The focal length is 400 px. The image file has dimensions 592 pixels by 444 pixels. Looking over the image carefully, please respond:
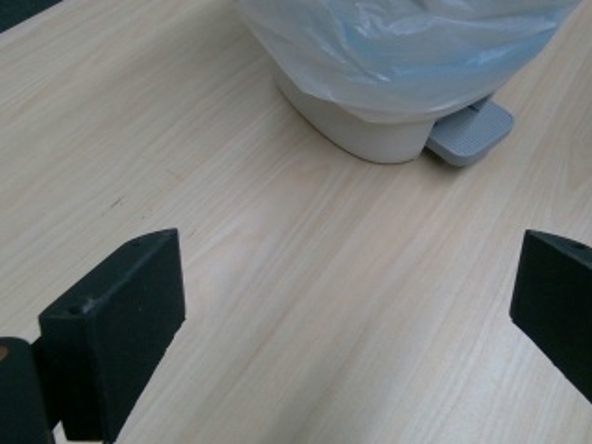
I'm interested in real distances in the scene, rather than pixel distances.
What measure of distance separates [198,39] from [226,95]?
0.296 ft

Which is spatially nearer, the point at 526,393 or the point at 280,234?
the point at 526,393

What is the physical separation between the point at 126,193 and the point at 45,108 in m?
0.130

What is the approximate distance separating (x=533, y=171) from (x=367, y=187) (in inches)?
5.42

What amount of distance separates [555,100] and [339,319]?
29.1 cm

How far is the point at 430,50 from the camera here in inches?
8.32

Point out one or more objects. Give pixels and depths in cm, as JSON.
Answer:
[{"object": "blue-tinted liner", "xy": [402, 47], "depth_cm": 21.0}]

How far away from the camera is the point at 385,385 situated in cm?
23.3

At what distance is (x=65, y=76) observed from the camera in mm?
379

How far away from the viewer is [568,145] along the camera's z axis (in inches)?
12.91

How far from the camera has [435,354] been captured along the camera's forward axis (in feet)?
0.792

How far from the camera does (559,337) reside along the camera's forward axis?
0.068 meters

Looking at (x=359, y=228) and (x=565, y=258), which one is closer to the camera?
(x=565, y=258)

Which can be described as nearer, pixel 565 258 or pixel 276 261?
pixel 565 258

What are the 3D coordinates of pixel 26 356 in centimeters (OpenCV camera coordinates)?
(-4.1, 2.1, 6.3)

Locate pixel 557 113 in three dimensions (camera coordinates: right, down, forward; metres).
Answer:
(0.234, -0.097, 0.347)

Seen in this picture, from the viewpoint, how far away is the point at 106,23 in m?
0.424

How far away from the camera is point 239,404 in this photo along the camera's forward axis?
0.230 meters
